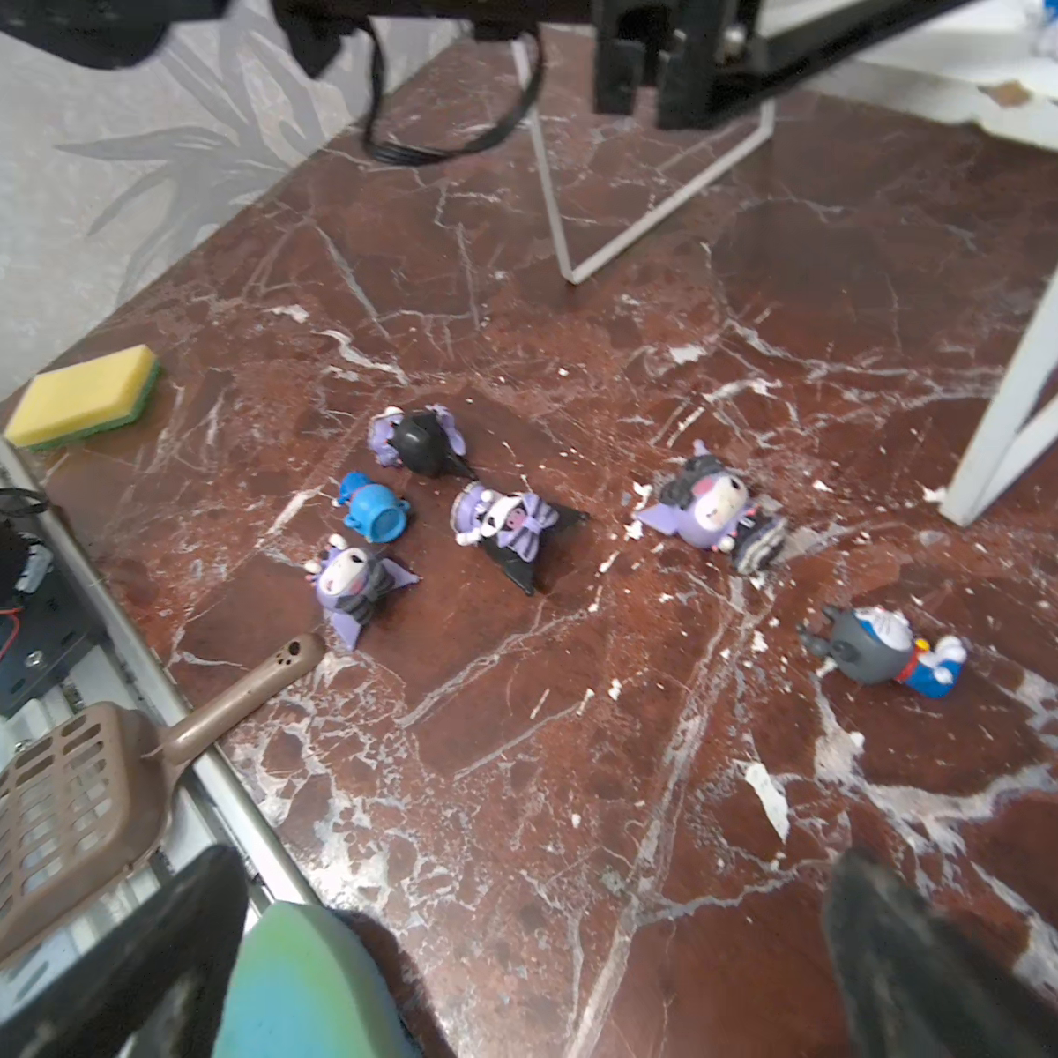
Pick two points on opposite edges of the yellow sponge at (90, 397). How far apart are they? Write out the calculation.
True size ≈ 12.6 cm
Opposite edges: (9, 421), (154, 380)
Size in pixels = sqrt((154 - 9)^2 + (421 - 380)^2) = 151 px
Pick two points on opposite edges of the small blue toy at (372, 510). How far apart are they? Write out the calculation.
True size ≈ 4.5 cm
Opposite edges: (340, 487), (403, 532)
Size in pixels = sqrt((403 - 340)^2 + (532 - 487)^2) = 77 px
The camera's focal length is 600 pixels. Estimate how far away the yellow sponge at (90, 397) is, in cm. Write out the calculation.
Depth = focal length * true size / size in pixels = 600 * 12.6 / 151 = 50.1 cm
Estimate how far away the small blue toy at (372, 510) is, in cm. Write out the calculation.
Depth = focal length * true size / size in pixels = 600 * 4.5 / 77 = 35.1 cm
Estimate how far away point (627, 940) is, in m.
0.226
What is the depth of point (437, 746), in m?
0.284
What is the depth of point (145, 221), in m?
0.648
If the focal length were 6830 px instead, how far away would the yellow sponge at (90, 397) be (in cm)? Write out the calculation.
Depth = focal length * true size / size in pixels = 6830 * 12.6 / 151 = 569.9 cm
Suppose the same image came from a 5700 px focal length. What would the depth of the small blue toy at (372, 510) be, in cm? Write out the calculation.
Depth = focal length * true size / size in pixels = 5700 * 4.5 / 77 = 333.1 cm
